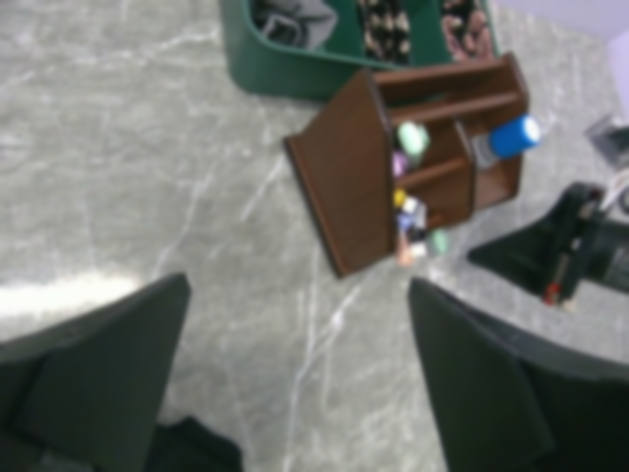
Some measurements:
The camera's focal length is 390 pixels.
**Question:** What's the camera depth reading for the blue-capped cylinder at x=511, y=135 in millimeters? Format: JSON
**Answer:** {"answer_mm": 322}

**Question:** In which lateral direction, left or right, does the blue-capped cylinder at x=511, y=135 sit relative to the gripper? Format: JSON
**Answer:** {"answer": "right"}

